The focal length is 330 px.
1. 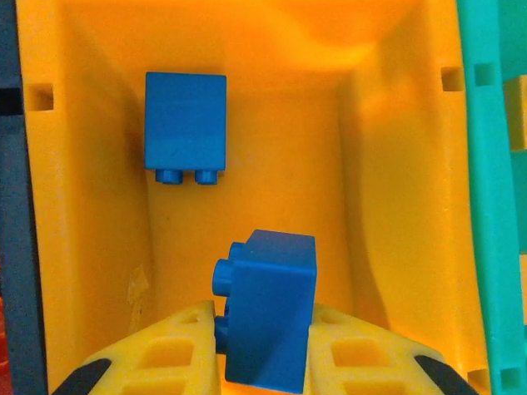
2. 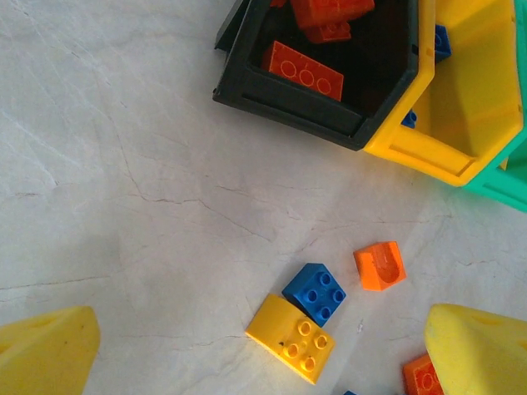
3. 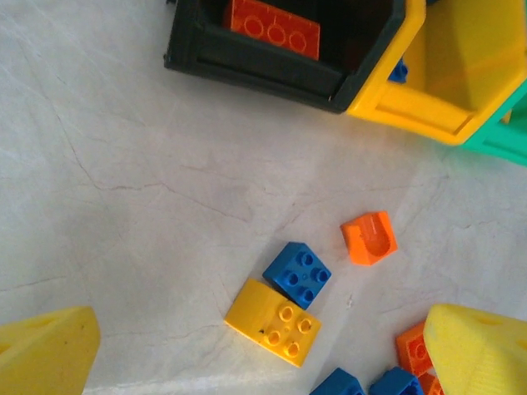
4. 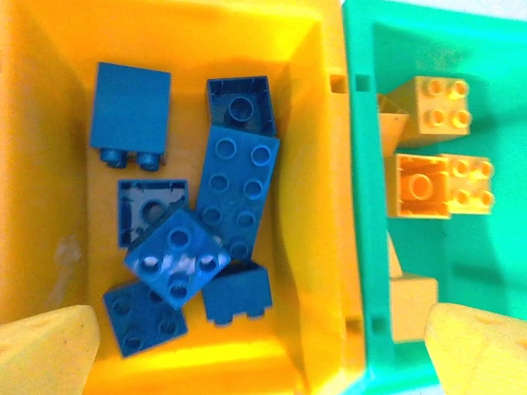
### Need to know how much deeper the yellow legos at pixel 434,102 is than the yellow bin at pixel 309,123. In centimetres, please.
3.8

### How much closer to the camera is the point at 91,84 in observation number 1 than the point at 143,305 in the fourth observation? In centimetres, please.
5.6

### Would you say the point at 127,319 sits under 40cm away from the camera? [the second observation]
yep

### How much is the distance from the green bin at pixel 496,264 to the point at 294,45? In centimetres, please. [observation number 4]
17.8

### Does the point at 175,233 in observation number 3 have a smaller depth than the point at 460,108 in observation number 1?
nope

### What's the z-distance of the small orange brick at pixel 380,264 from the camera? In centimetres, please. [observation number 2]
26.3

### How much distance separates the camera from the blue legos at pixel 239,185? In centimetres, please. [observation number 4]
15.3

